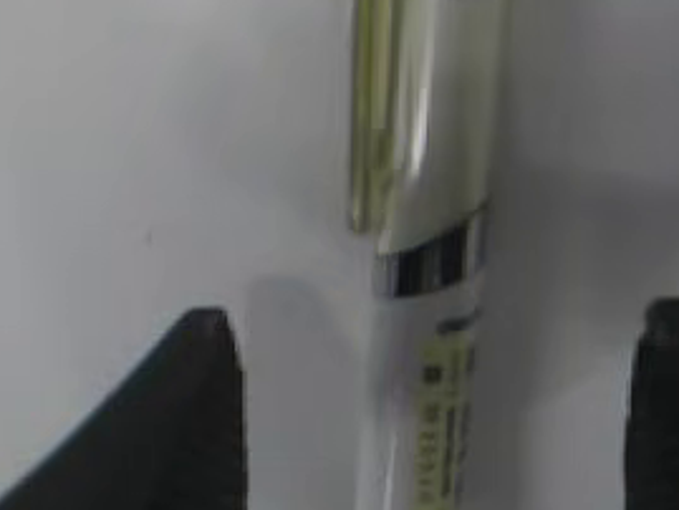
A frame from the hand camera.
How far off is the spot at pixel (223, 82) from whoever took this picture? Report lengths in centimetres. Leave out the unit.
13.2
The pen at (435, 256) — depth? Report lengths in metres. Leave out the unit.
0.126
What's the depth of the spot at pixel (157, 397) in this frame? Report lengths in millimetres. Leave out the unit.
101
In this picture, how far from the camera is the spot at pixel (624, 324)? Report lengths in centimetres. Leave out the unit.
13.8
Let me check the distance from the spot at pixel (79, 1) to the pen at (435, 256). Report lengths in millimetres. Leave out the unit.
46
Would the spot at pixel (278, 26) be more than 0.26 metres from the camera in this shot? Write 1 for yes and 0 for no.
0
